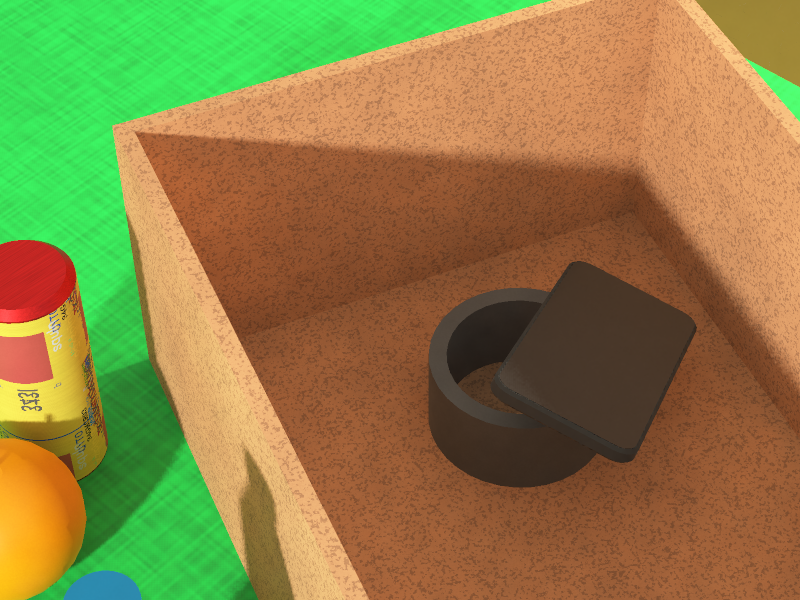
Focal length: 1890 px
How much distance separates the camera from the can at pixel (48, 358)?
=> 0.891 m
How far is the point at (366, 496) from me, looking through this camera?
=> 0.957 m
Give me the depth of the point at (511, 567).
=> 0.927 m
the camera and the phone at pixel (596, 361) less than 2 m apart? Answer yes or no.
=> Yes
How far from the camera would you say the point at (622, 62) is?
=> 1.001 m
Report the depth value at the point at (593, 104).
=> 1.015 m
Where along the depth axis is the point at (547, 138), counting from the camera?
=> 1.019 m
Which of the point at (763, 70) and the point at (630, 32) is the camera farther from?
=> The point at (763, 70)
